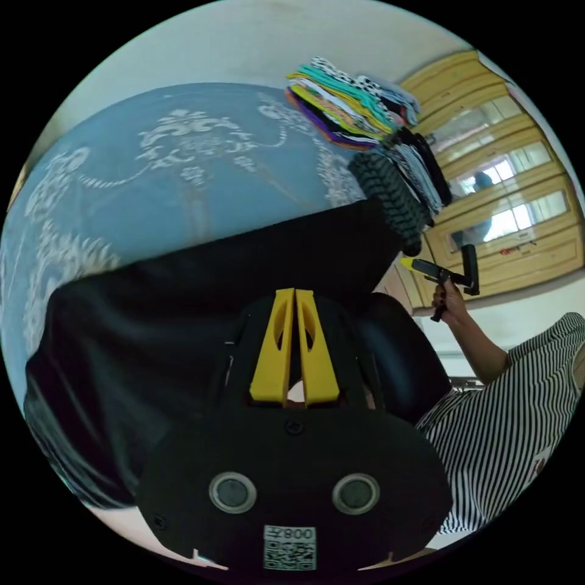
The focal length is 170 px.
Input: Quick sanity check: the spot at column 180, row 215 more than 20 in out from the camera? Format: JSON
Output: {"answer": false}
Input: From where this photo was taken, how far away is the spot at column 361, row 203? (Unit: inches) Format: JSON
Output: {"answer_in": 18.8}
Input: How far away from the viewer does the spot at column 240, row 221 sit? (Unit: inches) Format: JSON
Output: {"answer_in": 12.6}
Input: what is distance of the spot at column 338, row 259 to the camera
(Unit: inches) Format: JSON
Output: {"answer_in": 15.2}
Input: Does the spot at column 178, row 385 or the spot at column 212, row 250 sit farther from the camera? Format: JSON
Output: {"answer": "spot at column 212, row 250"}
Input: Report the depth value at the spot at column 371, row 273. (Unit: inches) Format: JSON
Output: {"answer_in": 17.6}
